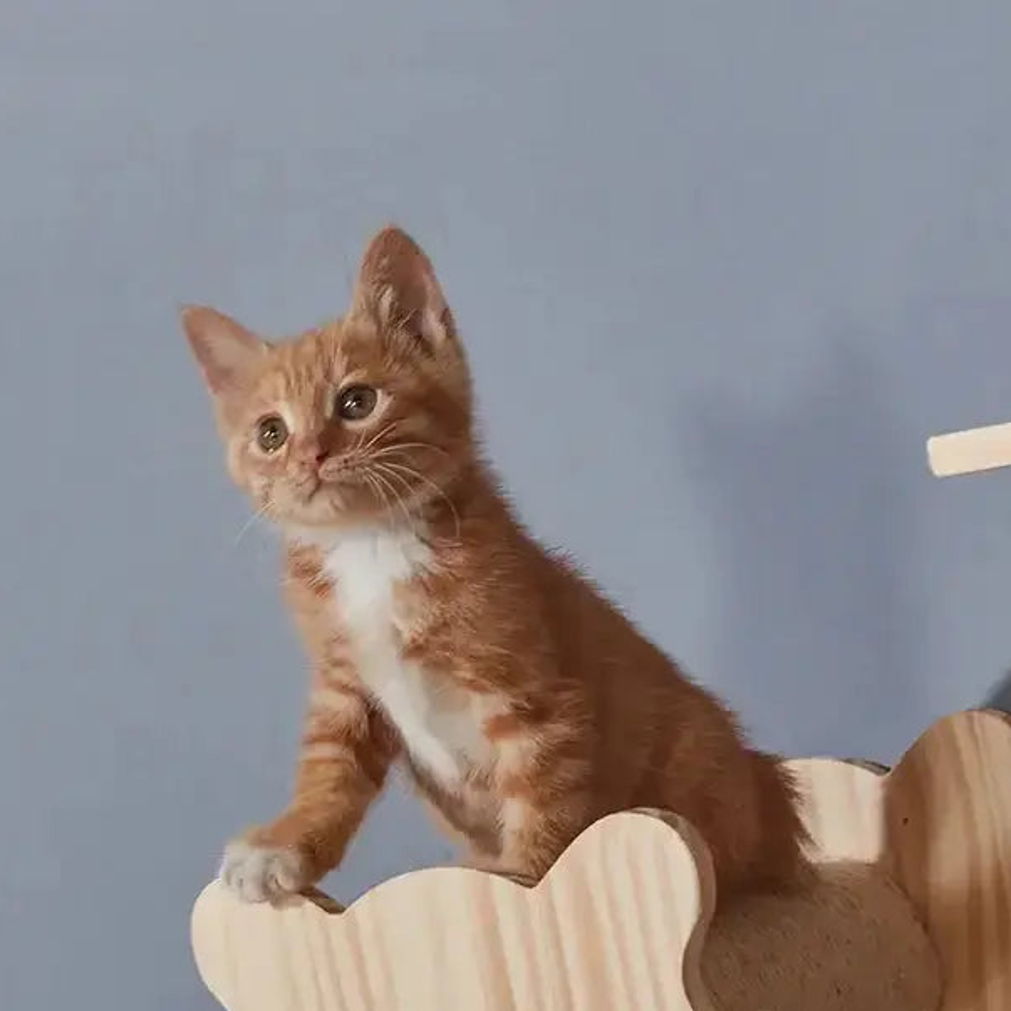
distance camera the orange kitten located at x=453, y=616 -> 115.3 cm
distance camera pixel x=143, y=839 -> 150.6 cm
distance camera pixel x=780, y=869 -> 123.1 cm
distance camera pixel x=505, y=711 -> 114.9 cm
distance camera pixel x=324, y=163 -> 144.5 cm
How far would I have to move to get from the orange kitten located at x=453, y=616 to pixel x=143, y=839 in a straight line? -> 38.6 cm
